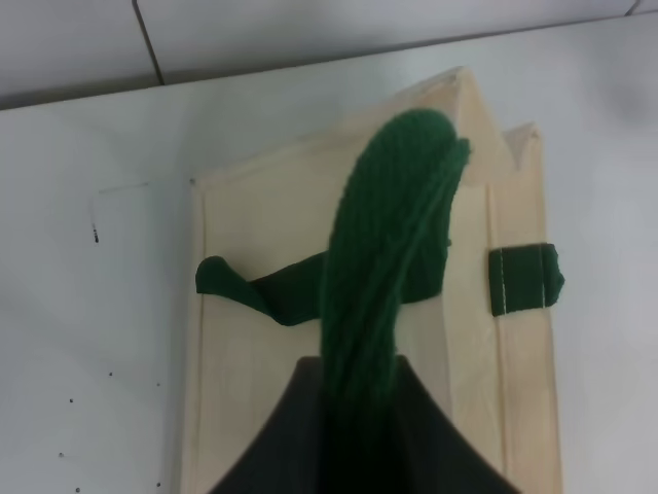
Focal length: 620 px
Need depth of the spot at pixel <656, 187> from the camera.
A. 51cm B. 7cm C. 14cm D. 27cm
A. 51cm
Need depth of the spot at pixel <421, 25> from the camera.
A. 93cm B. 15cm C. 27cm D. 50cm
D. 50cm
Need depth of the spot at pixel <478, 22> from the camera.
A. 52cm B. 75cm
A. 52cm
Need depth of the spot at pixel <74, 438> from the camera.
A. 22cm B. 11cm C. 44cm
C. 44cm
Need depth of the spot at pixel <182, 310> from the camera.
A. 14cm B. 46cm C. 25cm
B. 46cm
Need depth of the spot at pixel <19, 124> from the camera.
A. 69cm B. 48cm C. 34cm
B. 48cm
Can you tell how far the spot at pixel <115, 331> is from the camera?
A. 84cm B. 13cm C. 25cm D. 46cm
D. 46cm
